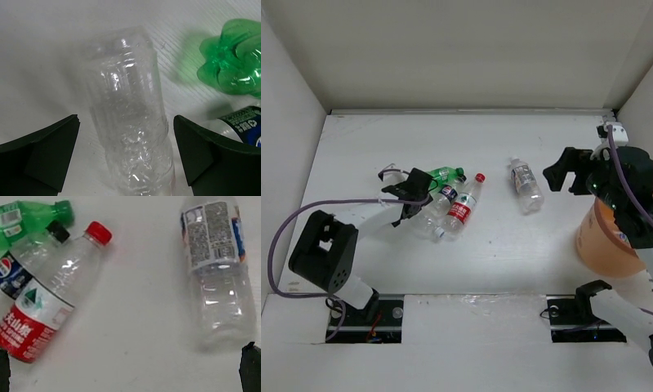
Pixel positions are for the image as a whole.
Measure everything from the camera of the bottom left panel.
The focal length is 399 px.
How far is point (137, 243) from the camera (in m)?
0.51
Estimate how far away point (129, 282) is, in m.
0.50
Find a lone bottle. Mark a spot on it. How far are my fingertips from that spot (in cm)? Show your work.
Where the fingertips would meet: pixel (124, 355), depth ≈ 14.9 cm
Lone bottle: pixel (215, 261), depth ≈ 40.5 cm
Ahead = object depth - fingertip depth = 40.5 - 14.9 = 25.6 cm
Right of the fingertips ≈ 8.3 cm
Down from the fingertips ≈ -6.3 cm
Total distance = sqrt(ahead^2 + right^2 + down^2) = sqrt(25.6^2 + 8.3^2 + (-6.3)^2) = 27.6 cm
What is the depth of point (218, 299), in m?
0.40
